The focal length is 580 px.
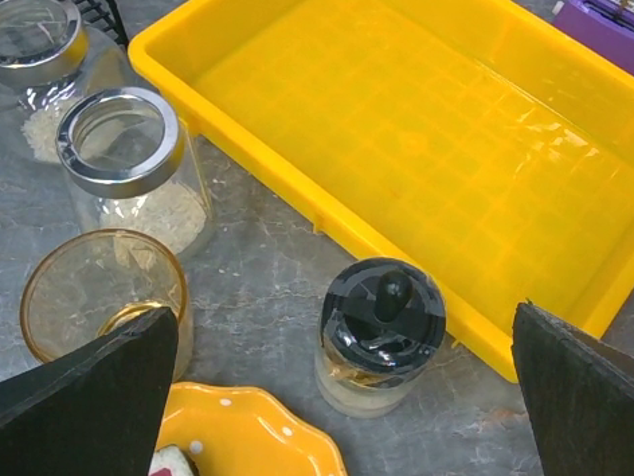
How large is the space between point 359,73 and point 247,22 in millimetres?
102

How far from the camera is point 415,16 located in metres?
0.519

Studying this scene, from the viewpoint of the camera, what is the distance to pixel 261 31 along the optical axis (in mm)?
510

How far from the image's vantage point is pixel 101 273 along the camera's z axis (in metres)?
0.351

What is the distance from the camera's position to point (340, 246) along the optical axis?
0.423 meters

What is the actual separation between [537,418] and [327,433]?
25.3cm

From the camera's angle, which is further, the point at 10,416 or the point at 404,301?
the point at 404,301

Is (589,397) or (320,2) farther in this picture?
(320,2)

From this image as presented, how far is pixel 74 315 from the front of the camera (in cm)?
34.3

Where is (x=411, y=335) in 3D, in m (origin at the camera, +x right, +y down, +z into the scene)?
(0.046, 0.047, 0.278)

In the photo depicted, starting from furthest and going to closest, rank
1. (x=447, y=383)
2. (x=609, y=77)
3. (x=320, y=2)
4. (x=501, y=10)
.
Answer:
1. (x=320, y=2)
2. (x=501, y=10)
3. (x=609, y=77)
4. (x=447, y=383)

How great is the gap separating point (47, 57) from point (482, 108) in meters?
0.325

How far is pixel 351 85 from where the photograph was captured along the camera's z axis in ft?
1.604

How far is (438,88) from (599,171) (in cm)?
14.9

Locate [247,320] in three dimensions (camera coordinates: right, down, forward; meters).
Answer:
(-0.046, 0.056, 0.396)

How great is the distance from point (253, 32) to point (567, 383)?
1.495 ft

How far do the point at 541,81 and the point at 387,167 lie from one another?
15.1 centimetres

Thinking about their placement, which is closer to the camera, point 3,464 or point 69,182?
point 3,464

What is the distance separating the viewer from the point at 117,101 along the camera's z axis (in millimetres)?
345

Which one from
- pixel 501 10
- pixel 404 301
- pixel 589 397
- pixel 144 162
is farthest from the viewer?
pixel 501 10

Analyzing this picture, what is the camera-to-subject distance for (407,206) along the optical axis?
0.437 metres

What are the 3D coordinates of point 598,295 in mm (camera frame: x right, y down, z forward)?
(179, 36, 357)

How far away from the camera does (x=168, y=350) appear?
0.144 meters
